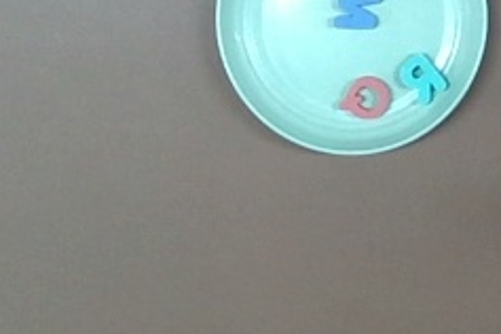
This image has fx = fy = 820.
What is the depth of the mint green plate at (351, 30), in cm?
60.2
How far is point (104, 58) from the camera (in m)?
0.636
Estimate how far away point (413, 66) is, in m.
0.618
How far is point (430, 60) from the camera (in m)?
0.619
